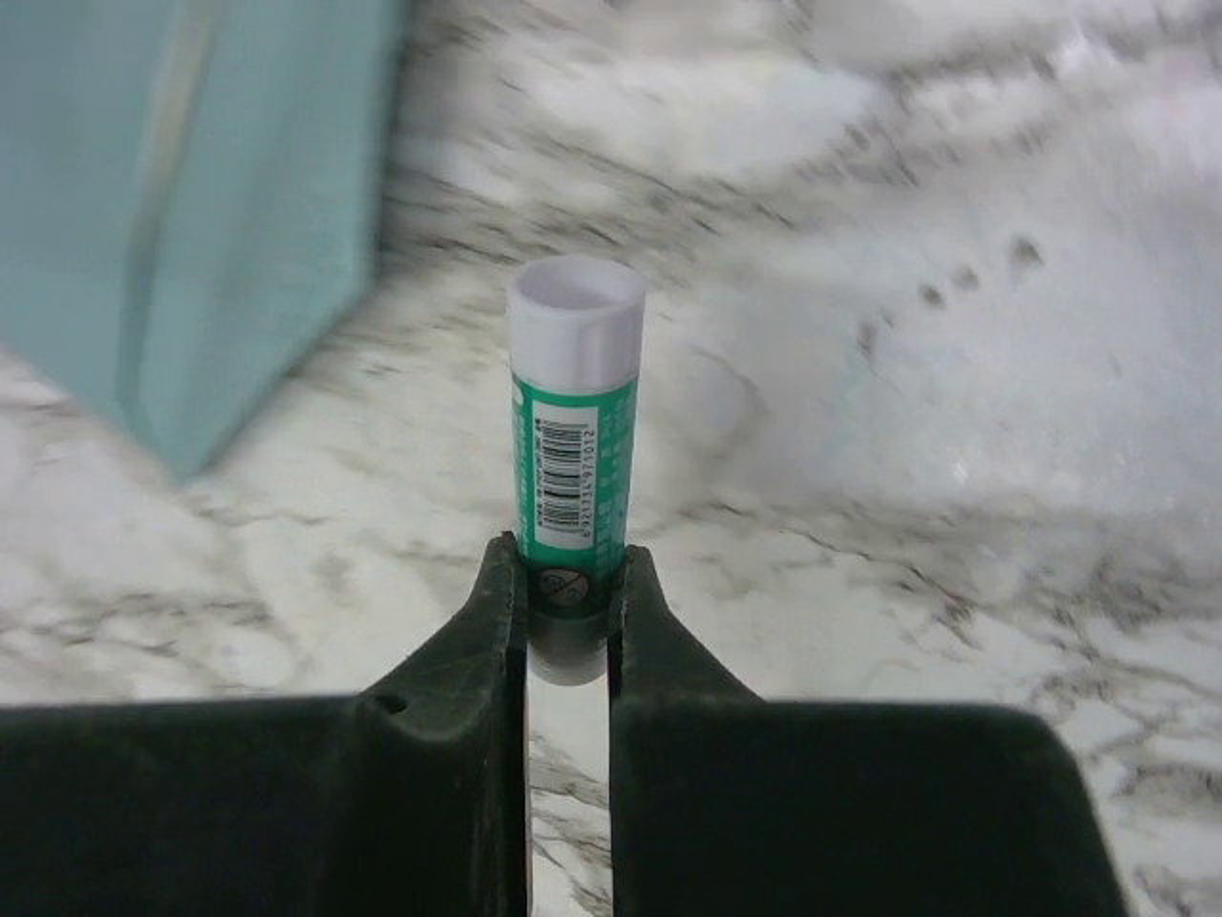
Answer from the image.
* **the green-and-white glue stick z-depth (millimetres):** 100
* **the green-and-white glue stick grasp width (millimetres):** 18
